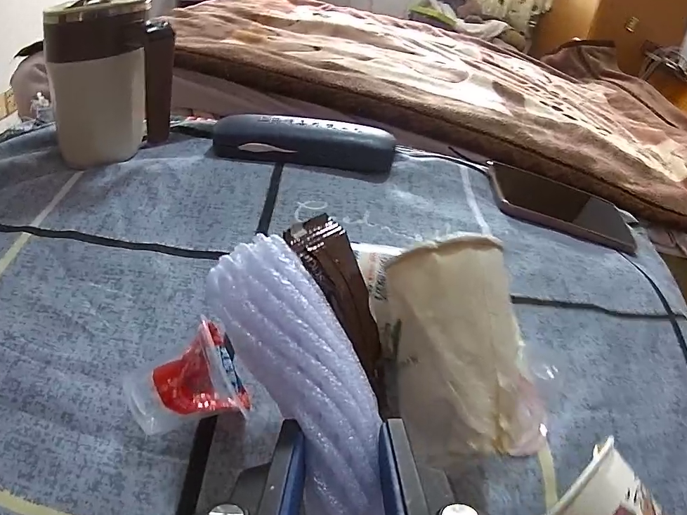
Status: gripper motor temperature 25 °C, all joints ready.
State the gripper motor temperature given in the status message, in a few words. 25 °C
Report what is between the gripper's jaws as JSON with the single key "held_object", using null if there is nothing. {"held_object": "pale lavender foam sleeve"}
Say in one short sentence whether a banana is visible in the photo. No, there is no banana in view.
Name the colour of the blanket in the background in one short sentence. The blanket is mostly brown.
